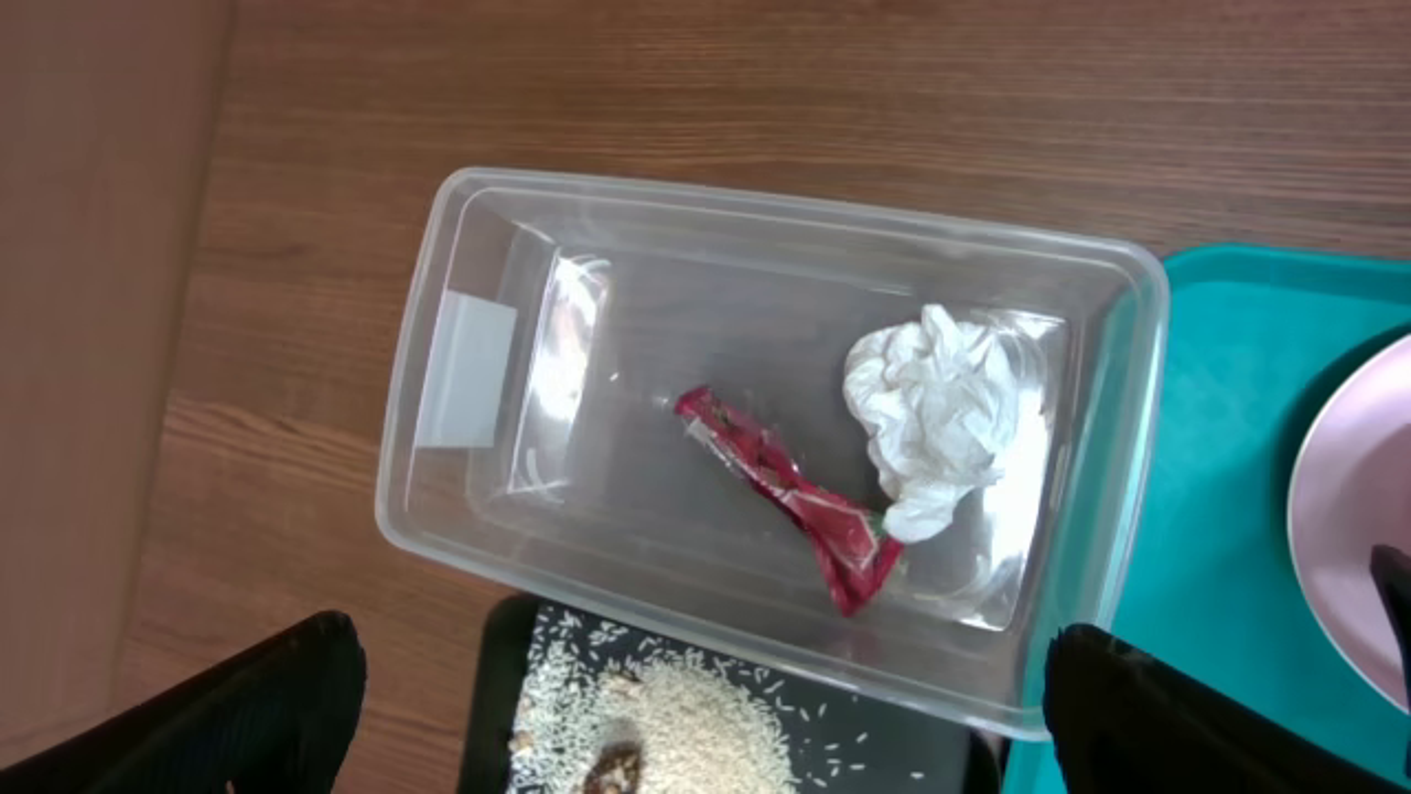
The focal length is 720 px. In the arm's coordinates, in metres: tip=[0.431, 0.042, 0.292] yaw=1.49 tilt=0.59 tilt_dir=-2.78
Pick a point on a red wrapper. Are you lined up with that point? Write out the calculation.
Red wrapper: at (854, 550)
Where the gripper would land: (854, 506)
Error right in the picture ≈ 0.000 m
Error up in the picture ≈ -0.021 m
Picture right, in the arm's axes = (cos(yaw), sin(yaw)) = (cos(1.49), sin(1.49)) = (0.081, 0.997)
Picture up, in the arm's axes = (-sin(yaw), cos(yaw)) = (-0.997, 0.081)
Move = error right × picture right + error up × picture up = 0.000 × (0.081, 0.997) + (-0.021) × (-0.997, 0.081) = (0.021, -0.002) m
Goal = tip + move = (0.431, 0.042) + (0.021, -0.002) = (0.452, 0.040) m
Length of the move = √(0.021² + (-0.002)²) = 0.021 m
Lined up (within 0.02 m)? 0.021 ≥ 0.02, so no
